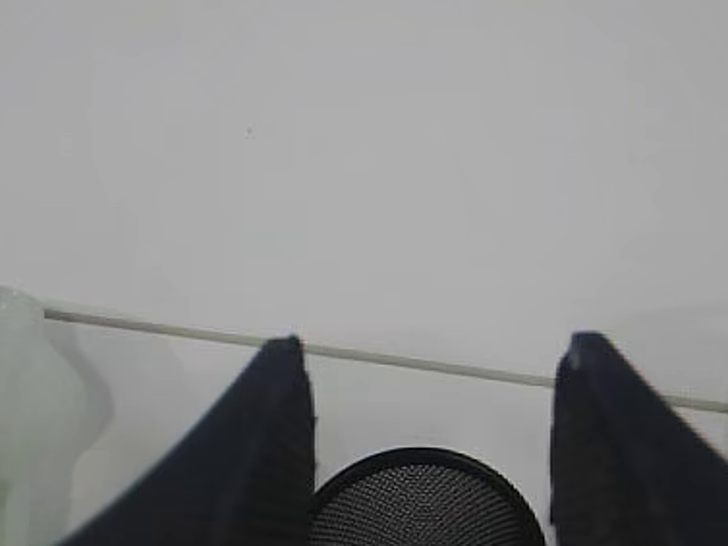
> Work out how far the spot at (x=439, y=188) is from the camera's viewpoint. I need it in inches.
Its depth is about 22.7in.
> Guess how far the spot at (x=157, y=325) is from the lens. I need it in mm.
I'd estimate 531mm.
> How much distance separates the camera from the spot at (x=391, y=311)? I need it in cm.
It's roughly 51.4cm from the lens.
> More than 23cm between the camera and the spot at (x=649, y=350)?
Yes.
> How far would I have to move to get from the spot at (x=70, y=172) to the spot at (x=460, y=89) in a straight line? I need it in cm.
The distance is about 26.4cm.
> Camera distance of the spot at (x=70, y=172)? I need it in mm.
I'd say 633mm.
